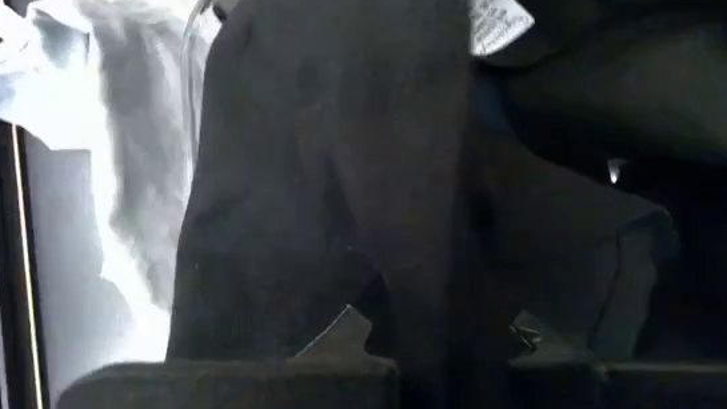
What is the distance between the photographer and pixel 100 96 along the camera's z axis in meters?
0.215

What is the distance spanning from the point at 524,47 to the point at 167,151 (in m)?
0.197

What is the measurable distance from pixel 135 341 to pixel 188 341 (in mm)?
208

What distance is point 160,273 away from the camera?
233mm

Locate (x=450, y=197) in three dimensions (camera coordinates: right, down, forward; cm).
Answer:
(1.9, -0.1, 9.2)

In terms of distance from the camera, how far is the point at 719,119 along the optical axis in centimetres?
11.8

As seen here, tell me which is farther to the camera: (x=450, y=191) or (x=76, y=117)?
(x=76, y=117)

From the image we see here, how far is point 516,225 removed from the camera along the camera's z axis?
12.7 cm

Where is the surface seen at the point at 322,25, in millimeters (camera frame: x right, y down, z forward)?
(-11, -50, 120)

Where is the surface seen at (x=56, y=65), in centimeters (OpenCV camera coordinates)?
(-16.6, -7.5, 23.8)

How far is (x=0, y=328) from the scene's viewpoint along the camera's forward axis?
1.108 ft

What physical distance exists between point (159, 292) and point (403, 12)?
0.198m

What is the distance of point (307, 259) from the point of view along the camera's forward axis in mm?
129

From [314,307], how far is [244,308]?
2.2 cm

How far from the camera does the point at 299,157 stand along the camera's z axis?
0.428 ft

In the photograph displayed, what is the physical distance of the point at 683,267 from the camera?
13.5 centimetres

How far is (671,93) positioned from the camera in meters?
0.123

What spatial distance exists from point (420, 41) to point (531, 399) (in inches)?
3.13

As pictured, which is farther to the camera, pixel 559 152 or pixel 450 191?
pixel 559 152

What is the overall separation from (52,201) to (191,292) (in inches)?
10.51

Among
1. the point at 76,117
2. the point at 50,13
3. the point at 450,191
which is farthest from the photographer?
the point at 76,117

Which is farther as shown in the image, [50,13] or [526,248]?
[50,13]

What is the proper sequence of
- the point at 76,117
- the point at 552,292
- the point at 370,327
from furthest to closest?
the point at 76,117 → the point at 552,292 → the point at 370,327
